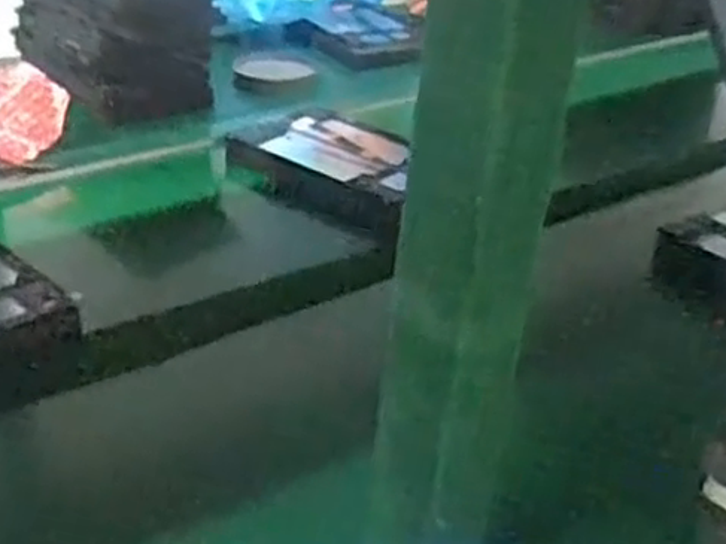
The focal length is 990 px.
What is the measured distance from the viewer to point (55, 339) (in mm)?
771

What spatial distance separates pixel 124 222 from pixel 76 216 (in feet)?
0.185

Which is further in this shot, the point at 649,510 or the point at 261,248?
the point at 261,248

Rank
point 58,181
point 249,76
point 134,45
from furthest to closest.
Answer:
point 249,76
point 134,45
point 58,181

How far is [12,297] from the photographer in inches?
30.80

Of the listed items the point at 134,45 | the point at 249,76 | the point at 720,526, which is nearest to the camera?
the point at 720,526

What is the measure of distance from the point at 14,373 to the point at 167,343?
0.419 ft

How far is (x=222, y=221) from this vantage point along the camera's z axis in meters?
1.244

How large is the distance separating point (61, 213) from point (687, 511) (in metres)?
0.742

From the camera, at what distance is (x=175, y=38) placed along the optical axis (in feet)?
3.930

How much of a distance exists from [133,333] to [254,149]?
333 mm

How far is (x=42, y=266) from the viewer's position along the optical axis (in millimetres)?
1066

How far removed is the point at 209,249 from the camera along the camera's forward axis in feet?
4.087

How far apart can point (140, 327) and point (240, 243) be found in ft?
1.495

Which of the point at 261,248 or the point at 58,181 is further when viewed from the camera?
the point at 261,248

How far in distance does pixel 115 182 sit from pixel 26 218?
126mm

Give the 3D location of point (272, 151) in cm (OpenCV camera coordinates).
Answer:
(-9.9, -13.1, 107.6)

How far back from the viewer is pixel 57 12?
1.255 m

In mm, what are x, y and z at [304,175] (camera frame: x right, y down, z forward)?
(-64, -106, 1080)

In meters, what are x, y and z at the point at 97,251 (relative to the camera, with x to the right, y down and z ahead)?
(-0.308, -0.024, 1.135)

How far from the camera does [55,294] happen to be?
2.593 feet

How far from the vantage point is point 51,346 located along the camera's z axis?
769mm

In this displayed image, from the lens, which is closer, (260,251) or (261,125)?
(261,125)
